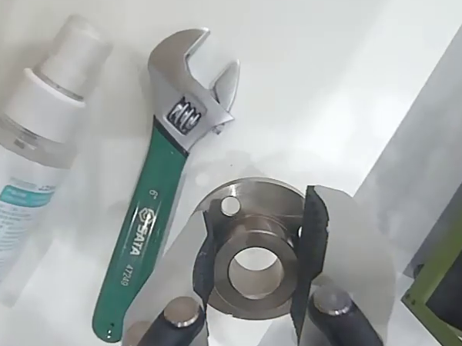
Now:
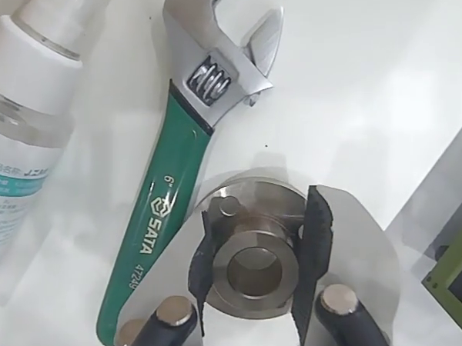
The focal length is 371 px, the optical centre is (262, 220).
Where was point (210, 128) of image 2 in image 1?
[186, 151]
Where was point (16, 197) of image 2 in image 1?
[31, 208]
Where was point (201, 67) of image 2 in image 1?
[177, 105]
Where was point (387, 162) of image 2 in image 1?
[328, 176]
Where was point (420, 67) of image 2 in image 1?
[348, 101]
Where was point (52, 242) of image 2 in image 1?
[55, 249]
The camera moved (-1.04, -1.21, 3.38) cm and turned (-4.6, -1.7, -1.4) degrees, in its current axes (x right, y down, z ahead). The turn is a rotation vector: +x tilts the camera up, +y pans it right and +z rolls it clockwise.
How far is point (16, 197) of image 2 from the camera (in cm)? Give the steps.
Match in image 1: (31, 208)
Lens distortion: small
Without the rotation = (31, 208) rotated by (4.6, 1.7, 1.4) degrees = (45, 173)
Parallax in x = 45 - 16 = 29 px
Pixels from centre = 45 - 262 = -217 px
Depth = (focal length * move right - pixels from centre * move ahead) / parallax = (371 * (-1.04) - (-217) * 3.38) / 29 = (-385.84 - (-733.46)) / 29 = 347.62 / 29 = 12.0 cm
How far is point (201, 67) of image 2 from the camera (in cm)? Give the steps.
Match in image 1: (177, 105)
Lens distortion: small
Without the rotation = (177, 105) rotated by (4.6, 1.7, 1.4) degrees = (189, 70)
Parallax in x = 189 - 201 = -12 px
Pixels from centre = 189 - 262 = -73 px
Depth = (focal length * move right - pixels from centre * move ahead) / parallax = (371 * (-1.04) - (-73) * 3.38) / (-12) = (-385.84 - (-246.74)) / (-12) = -139.1 / (-12) = 11.6 cm
